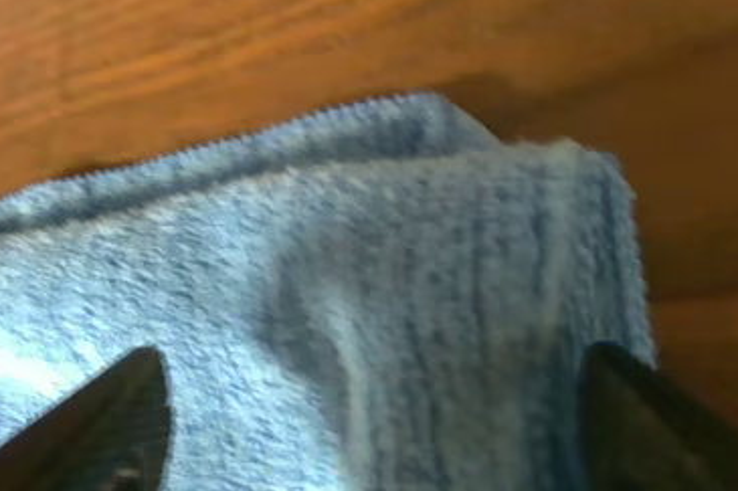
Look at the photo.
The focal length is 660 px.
[request] Shift needed to aim at the cloth at (x=366, y=263), excluding any forward motion?
[reply] Right: 1 mm / up: 12 mm
[request] How far should I advance the hand so its fingertips are level with the cloth at (x=366, y=263)?
[reply] 17 mm
